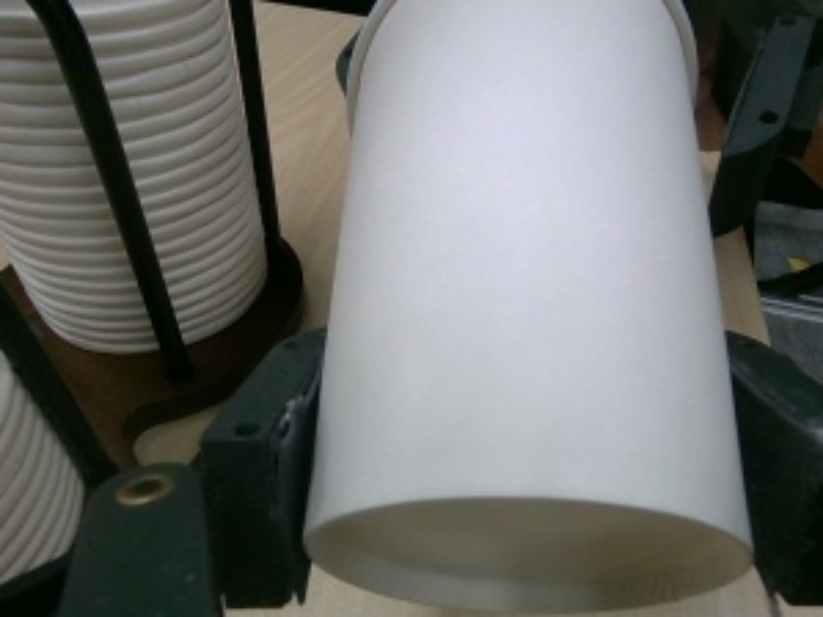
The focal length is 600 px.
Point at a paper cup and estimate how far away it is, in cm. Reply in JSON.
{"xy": [527, 488], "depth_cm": 5.5}
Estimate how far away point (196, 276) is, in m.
0.179
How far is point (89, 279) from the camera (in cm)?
16.6
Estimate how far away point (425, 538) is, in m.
0.069
